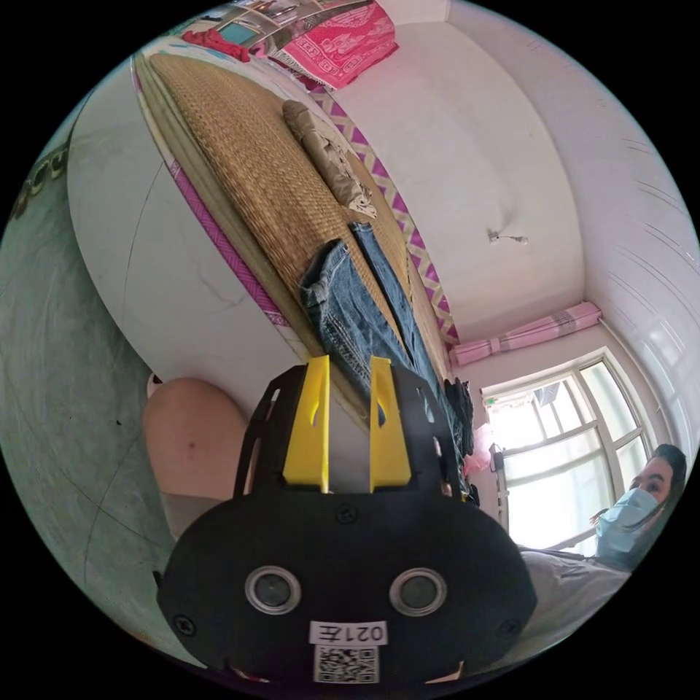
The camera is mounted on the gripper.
Q1. What distance is there between point (437, 224) and point (417, 235)? Use m. Tell me briefly.
A1. A straight line from point (437, 224) to point (417, 235) would be 0.35 m long.

Q2. Work out how far point (489, 297) is from the camera's viewpoint. Use m. Tell me briefly.
A2. Relative to the camera, point (489, 297) sits at a depth of 3.05 m.

Q3. Is the camera closer to point (439, 208) than to point (451, 347)? Return a boolean.
A3. true

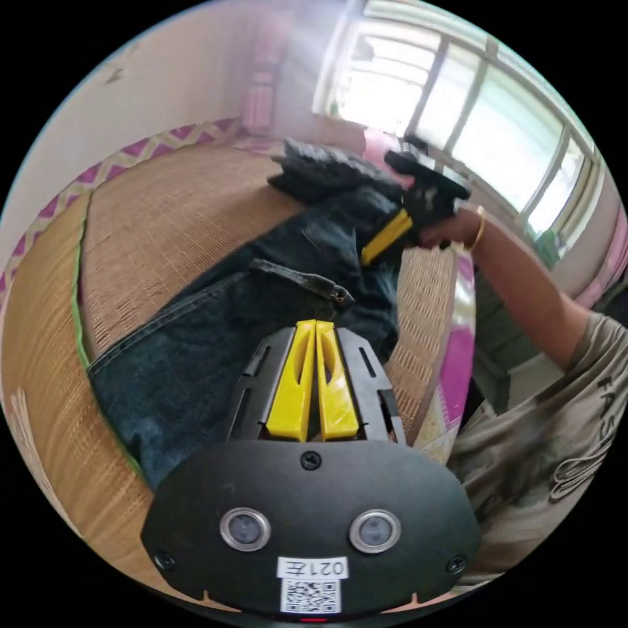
Q4. What distance is there between point (218, 400) and point (418, 405)? Use m. Tell me briefly.
A4. A straight line from point (218, 400) to point (418, 405) would be 0.43 m long.

Q5. Work out how far point (309, 231) is from the camera's viewpoint. Use m. Tell me briefly.
A5. Relative to the camera, point (309, 231) sits at a depth of 0.52 m.

Q6. Is the camera closer to point (218, 400) than to point (238, 309)? Return a boolean.
A6. true

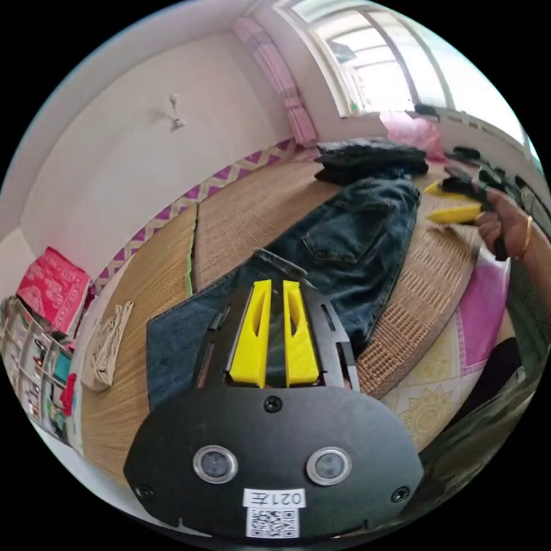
Q7. What distance is there between point (405, 337) and point (187, 158)? Use m. Tell me briefly.
A7. A straight line from point (405, 337) to point (187, 158) would be 3.06 m long.

Q8. Work out how far point (405, 337) is from the camera's viewpoint. Use m. Tell me briefly.
A8. Relative to the camera, point (405, 337) sits at a depth of 0.24 m.

Q9. Is the camera closer to point (187, 158) than to point (377, 169)? Return a boolean.
A9. false

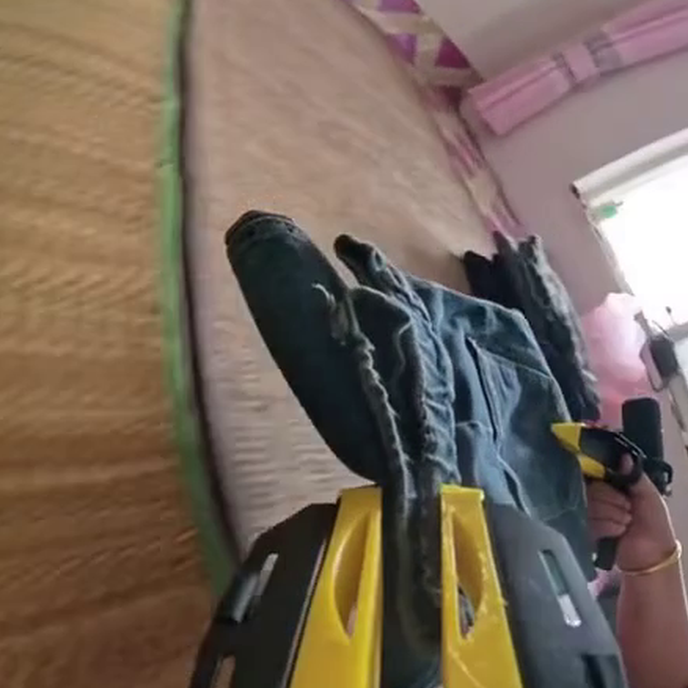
Q10. What distance is there between point (660, 208) and point (597, 162)? Use m. Tell me briefly.
A10. A straight line from point (660, 208) to point (597, 162) would be 0.50 m long.

Q11. Work out how far point (660, 208) is from the camera's viewpoint. Use m. Tell me briefly.
A11. Relative to the camera, point (660, 208) sits at a depth of 2.37 m.

Q12. Is the camera closer to point (62, 362) than to point (608, 189)? Return a boolean.
A12. true

